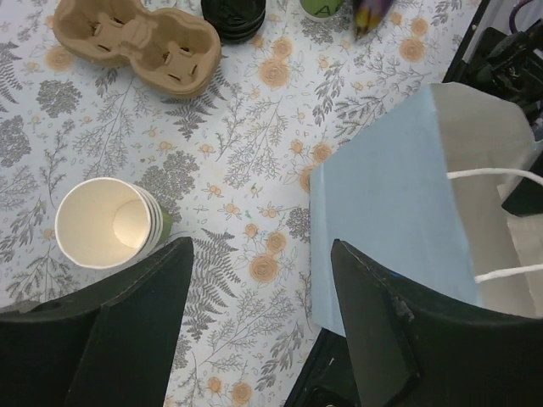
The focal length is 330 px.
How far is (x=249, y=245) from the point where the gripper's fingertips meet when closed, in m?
0.331

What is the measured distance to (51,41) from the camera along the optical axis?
0.484 meters

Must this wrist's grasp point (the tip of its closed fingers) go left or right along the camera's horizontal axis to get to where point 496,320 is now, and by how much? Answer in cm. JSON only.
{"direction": "right", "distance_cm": 4.4}

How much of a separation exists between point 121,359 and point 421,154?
218 mm

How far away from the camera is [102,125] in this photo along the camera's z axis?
0.479 meters

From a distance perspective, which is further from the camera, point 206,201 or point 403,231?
point 206,201

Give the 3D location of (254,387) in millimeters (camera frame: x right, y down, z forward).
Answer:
(-14, 253, 462)

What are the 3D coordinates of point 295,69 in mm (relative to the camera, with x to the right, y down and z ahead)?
(47, -208, 502)

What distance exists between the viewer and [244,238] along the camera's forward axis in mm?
478

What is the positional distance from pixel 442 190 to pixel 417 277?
0.063m

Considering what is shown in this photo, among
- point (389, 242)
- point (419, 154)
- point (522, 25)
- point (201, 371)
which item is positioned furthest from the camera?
point (522, 25)

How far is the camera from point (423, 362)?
0.065 metres

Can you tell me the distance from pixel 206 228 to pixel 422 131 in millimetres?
326

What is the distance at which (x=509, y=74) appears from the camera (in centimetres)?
40.7

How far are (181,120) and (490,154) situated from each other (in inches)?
15.12

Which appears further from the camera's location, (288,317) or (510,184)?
(288,317)

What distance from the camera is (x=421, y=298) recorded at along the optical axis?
81 millimetres

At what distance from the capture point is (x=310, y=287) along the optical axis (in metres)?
0.477

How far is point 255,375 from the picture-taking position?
0.464 metres

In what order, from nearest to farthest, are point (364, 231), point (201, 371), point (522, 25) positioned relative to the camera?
1. point (364, 231)
2. point (201, 371)
3. point (522, 25)

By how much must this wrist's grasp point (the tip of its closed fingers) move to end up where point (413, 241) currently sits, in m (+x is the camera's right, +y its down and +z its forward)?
(0.107, 0.007, 0.087)

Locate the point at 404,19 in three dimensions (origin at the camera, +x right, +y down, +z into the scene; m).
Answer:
(0.220, -0.295, 0.518)

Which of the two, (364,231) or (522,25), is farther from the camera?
(522,25)

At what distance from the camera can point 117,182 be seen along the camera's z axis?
32.2cm

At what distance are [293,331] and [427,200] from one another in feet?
1.034

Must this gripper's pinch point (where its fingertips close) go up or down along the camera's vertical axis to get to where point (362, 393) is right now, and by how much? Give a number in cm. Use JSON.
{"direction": "down", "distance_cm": 4.1}

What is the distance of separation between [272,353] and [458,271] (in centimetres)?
33.5
